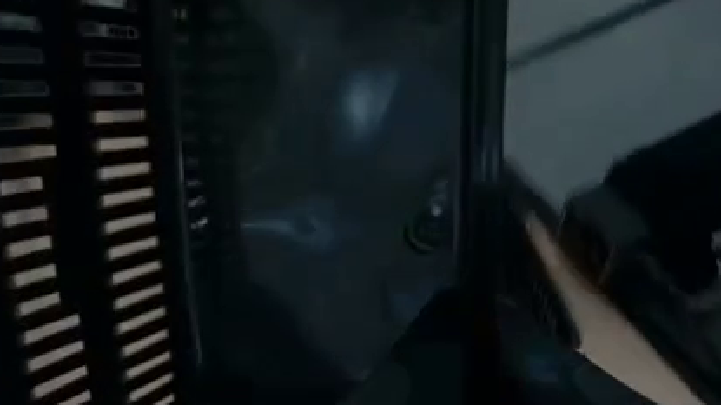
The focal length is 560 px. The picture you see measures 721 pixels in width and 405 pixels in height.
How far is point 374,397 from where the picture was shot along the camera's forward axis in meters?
0.06

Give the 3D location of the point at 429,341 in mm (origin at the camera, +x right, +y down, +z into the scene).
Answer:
(10, 20, 79)

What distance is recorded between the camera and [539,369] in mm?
70

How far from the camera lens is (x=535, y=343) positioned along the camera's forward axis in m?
0.08

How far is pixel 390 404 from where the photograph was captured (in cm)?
6.3

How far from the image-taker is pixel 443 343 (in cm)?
7.9

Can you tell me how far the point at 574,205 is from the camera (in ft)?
1.00

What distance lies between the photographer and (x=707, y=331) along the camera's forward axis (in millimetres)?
306

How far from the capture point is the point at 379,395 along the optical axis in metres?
0.07

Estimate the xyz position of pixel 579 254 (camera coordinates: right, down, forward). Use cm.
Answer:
(13.1, 3.1, 32.3)

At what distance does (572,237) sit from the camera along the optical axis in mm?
321
